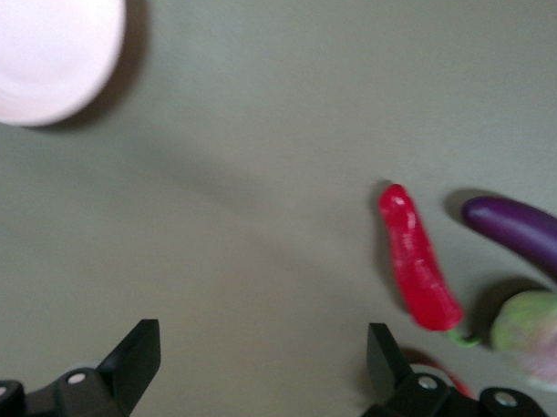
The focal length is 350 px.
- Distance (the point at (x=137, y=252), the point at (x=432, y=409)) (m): 0.31
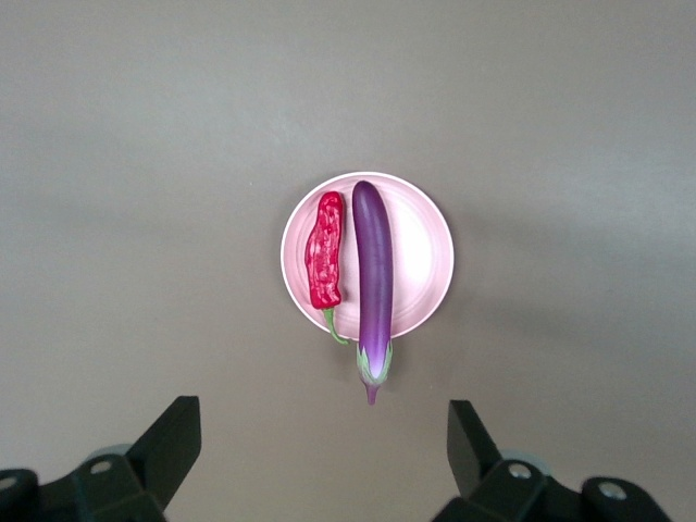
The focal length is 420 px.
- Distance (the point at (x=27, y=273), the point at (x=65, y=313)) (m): 0.07
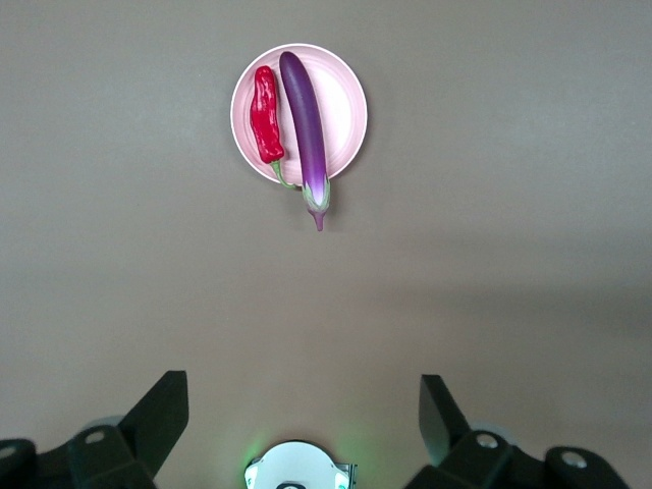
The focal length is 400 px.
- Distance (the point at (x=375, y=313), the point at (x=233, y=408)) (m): 0.31
